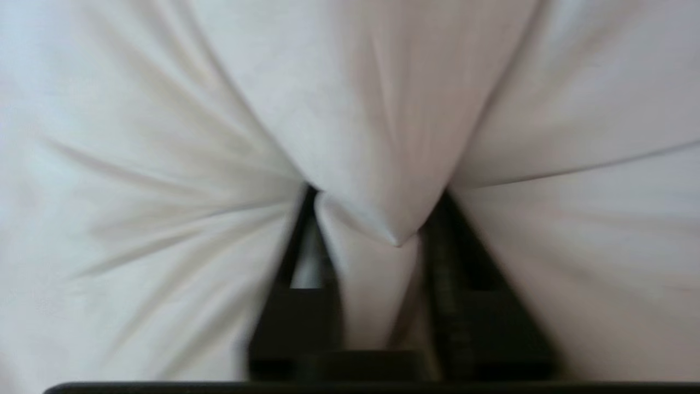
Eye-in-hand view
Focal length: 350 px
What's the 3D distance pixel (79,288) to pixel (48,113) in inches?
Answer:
3.6 inches
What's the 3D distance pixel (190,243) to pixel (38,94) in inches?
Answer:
4.8 inches
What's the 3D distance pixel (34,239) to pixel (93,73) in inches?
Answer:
3.7 inches
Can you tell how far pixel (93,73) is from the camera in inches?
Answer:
6.8 inches
